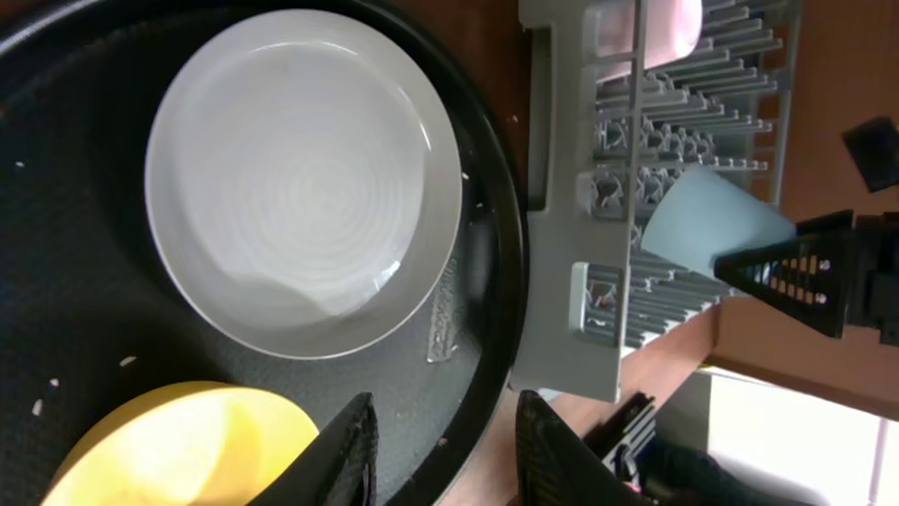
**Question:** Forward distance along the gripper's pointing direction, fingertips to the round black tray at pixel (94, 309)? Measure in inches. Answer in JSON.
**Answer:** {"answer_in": 3.9}

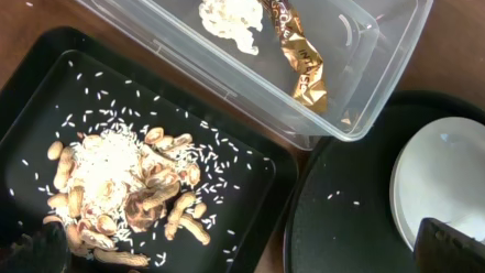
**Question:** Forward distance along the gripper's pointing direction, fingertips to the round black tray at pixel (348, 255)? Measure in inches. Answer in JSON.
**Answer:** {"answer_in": 8.5}

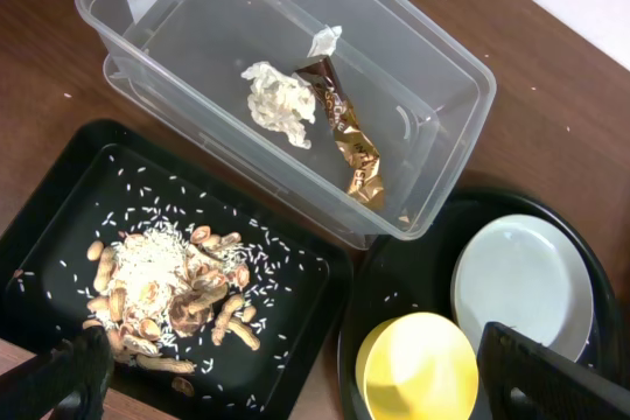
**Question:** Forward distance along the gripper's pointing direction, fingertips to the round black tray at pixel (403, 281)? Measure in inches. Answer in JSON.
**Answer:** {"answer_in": 10.3}

